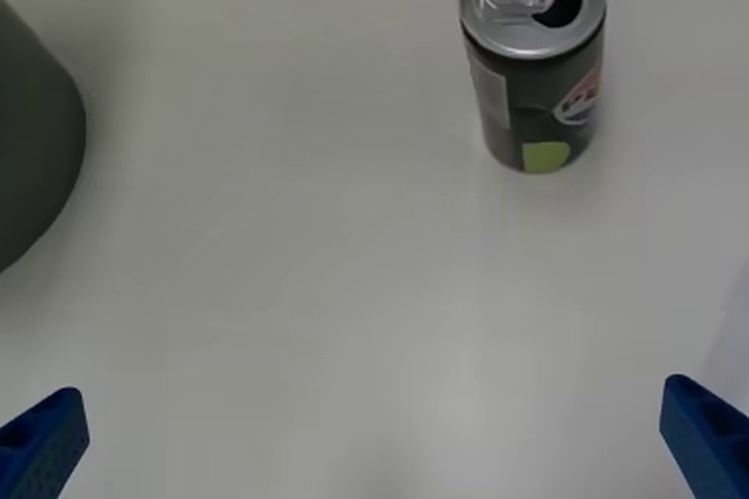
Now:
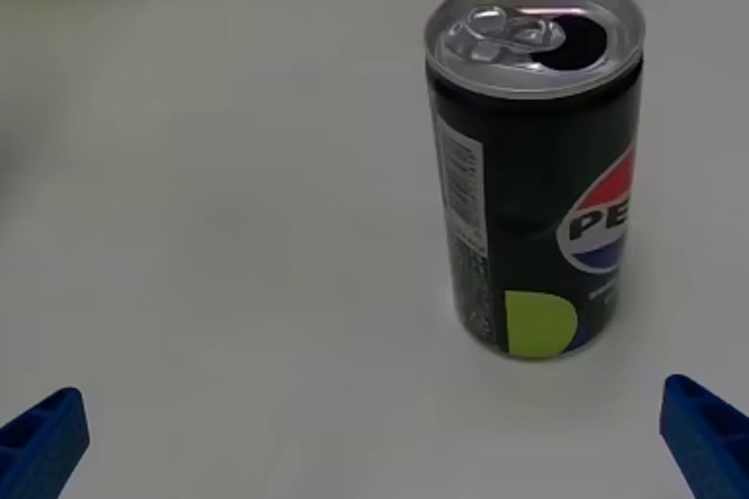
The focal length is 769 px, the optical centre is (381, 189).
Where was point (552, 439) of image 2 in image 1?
[559, 225]
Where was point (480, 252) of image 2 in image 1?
[505, 125]
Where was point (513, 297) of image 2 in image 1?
[528, 146]
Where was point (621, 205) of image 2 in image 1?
[595, 87]
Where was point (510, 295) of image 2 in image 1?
[525, 145]
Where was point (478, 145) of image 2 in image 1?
[503, 77]
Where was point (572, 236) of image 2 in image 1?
[564, 110]
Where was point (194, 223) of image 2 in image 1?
[278, 95]
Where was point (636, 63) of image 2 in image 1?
[602, 16]
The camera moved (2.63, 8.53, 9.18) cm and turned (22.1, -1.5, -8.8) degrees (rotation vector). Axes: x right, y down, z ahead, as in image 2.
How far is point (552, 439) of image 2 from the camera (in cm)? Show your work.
In image 1: (559, 225)
Lens distortion: small
Corrected for the turn = (559, 225) rotated by (-22.1, 1.5, 8.8) degrees = (568, 578)
Disparity in y = 578 - 439 = 139 px
Pixels from centre = 578 - 189 = 389 px
Depth = (focal length * move down - pixels from centre * move ahead) / disparity = (769 * 8.53 - 389 * 9.18) / 139 = (6559.57 - 3571.02) / 139 = 2988.55 / 139 = 21.5 cm
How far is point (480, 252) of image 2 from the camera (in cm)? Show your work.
In image 1: (505, 125)
Lens distortion: small
Corrected for the turn = (505, 125) rotated by (-22.1, 1.5, 8.8) degrees = (518, 451)
Disparity in y = 451 - 252 = 199 px
Pixels from centre = 451 - 189 = 262 px
Depth = (focal length * move down - pixels from centre * move ahead) / disparity = (769 * 8.53 - 262 * 9.18) / 199 = (6559.57 - 2405.16) / 199 = 4154.41 / 199 = 20.9 cm
